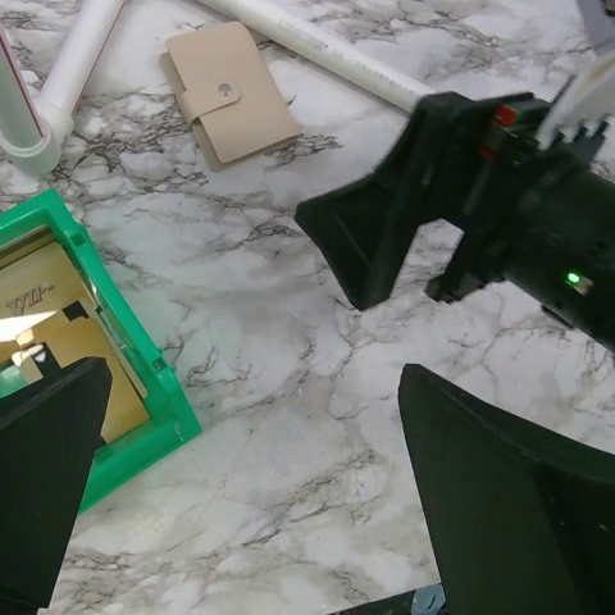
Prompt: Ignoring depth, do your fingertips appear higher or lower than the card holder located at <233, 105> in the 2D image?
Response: lower

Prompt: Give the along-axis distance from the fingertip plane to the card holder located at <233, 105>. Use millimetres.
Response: 297 mm

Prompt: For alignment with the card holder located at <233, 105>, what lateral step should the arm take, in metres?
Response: left: 0.022 m

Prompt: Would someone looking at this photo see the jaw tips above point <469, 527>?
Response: yes

